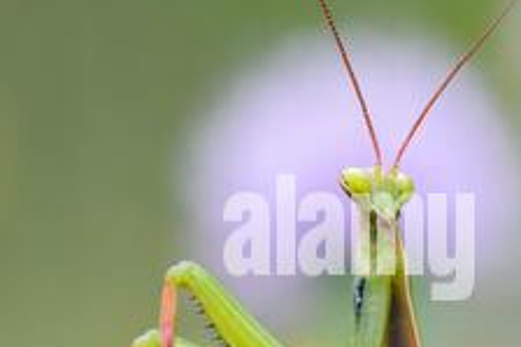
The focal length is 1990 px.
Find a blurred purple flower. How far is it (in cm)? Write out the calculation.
Position in the image: (333, 138)
Edges: (194, 129), (519, 157)
Span in pixels = sqrt((519 - 194)^2 + (157 - 129)^2) = 326 px
True span ≈ 3.8 cm
Distance from the camera = focal length * true span / span in pixels = 1990 * 3.8 / 326 = 23.2 cm
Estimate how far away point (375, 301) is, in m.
0.16
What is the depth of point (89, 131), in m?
0.23
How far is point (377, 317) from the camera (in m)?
0.16
